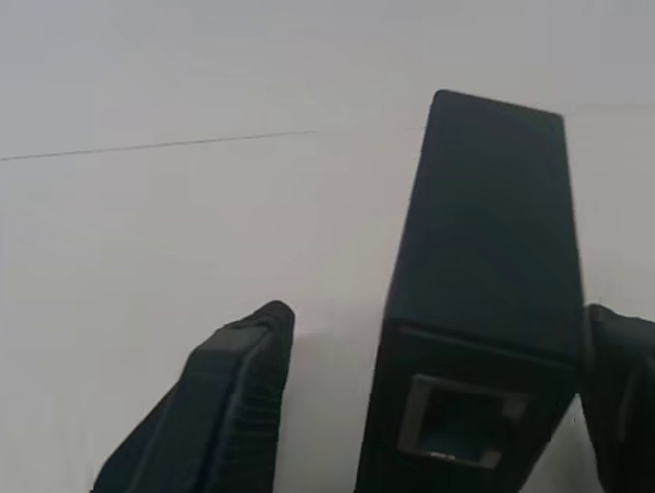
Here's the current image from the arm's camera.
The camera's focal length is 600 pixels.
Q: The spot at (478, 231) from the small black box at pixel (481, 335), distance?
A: 1.6 cm.
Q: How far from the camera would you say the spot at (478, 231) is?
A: 7.2 cm.
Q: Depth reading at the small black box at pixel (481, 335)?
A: 6.0 cm.
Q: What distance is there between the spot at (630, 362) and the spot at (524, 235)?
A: 2.3 cm.
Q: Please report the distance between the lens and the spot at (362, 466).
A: 7.3 cm.
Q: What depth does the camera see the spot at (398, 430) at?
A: 6.9 cm.
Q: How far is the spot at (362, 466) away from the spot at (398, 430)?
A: 0.9 cm.
